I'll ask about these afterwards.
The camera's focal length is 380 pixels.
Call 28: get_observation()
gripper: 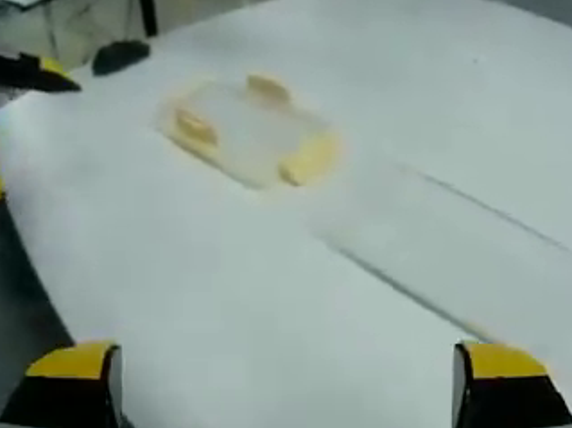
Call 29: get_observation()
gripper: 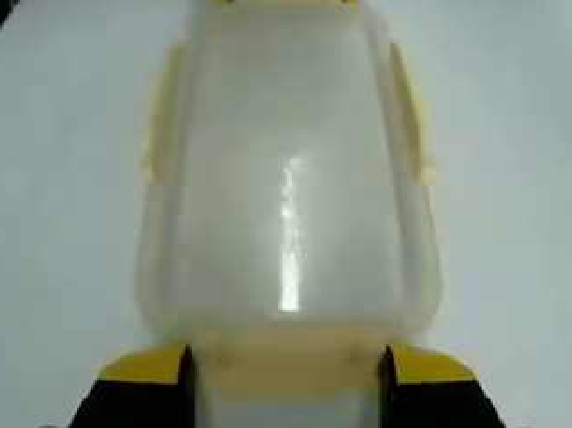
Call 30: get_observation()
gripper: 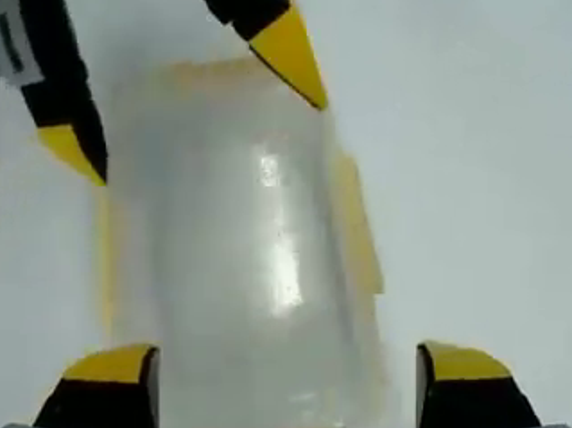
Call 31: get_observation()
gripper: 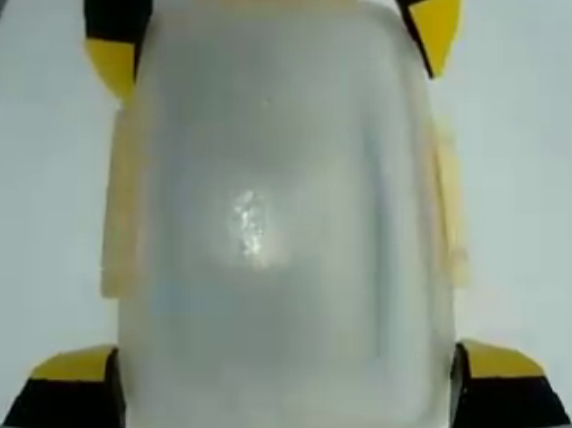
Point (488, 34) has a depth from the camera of 9.0 inches.
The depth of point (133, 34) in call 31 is 4.7 inches.
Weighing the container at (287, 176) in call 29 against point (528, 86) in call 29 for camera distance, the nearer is the container at (287, 176) in call 29.
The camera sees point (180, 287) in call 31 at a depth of 4.6 inches.
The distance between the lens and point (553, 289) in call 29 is 5.4 inches.
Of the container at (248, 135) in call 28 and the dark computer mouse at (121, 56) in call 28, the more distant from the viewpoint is the dark computer mouse.
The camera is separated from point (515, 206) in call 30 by 8.9 inches.
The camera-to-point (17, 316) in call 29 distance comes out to 5.1 inches.
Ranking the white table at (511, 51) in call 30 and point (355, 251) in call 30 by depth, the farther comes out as the white table at (511, 51) in call 30.
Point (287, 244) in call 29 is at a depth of 5.6 inches.
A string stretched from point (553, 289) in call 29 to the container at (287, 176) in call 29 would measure 5.1 inches.
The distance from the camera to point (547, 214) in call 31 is 8.1 inches.
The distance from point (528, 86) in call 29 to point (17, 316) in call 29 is 11.4 inches.
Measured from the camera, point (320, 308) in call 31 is 4.7 inches away.
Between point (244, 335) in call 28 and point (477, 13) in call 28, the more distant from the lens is point (477, 13) in call 28.
